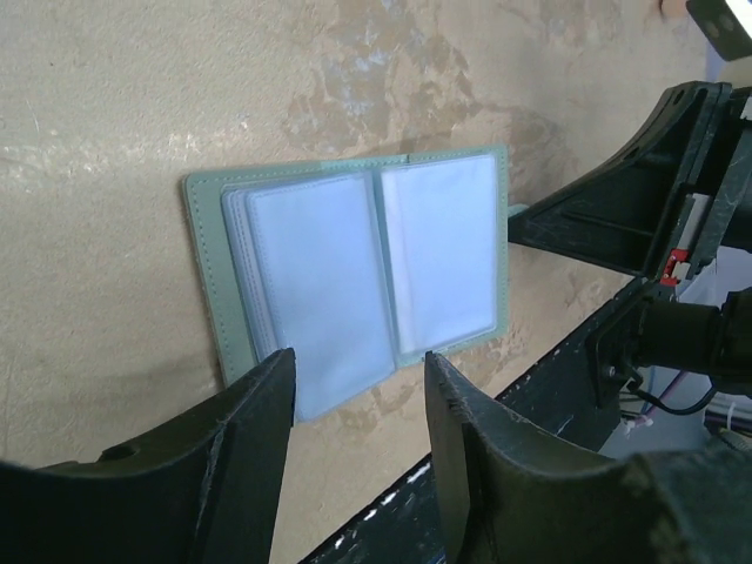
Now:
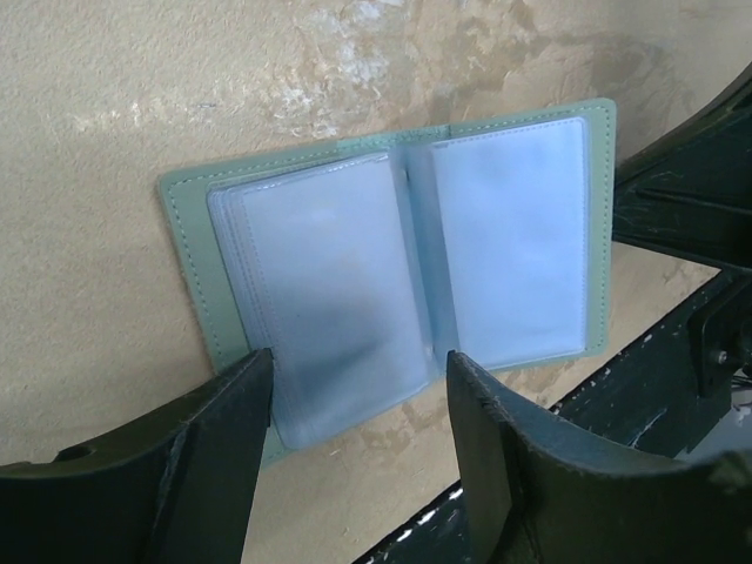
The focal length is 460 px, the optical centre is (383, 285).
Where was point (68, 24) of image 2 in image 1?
[152, 40]
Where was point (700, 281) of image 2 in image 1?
[592, 309]
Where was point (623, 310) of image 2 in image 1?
[537, 326]
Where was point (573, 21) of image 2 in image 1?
[498, 95]
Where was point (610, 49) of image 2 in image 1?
[522, 119]
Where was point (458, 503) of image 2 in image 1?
[415, 488]
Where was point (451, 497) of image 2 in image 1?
[409, 481]
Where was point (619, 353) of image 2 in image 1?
[536, 363]
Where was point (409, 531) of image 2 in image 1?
[374, 511]
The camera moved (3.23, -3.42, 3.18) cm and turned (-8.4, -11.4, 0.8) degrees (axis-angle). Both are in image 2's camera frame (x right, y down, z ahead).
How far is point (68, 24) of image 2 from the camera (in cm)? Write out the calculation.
Match in image 1: (152, 40)
Lens distortion: small
Corrected for the turn = (152, 40) rotated by (8.4, 11.4, -0.8) degrees = (239, -27)
Shift in x = 239 - 68 = 171 px
Pixels from centre = 239 - 383 = -144 px
Depth = (focal length * move right - pixels from centre * move ahead) / shift = (460 * 3.23 - (-144) * 3.18) / 171 = (1485.8 - (-457.92)) / 171 = 1943.72 / 171 = 11.4 cm
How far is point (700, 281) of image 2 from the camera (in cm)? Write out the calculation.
Match in image 1: (592, 309)
Lens distortion: small
Corrected for the turn = (592, 309) rotated by (8.4, 11.4, -0.8) degrees = (716, 236)
Shift in y = 236 - 281 = -45 px
Pixels from centre = 236 - 285 = -49 px
Depth = (focal length * move down - pixels from centre * move ahead) / shift = (460 * (-3.42) - (-49) * 3.18) / (-45) = (-1573.2 - (-155.82)) / (-45) = -1417.38 / (-45) = 31.5 cm
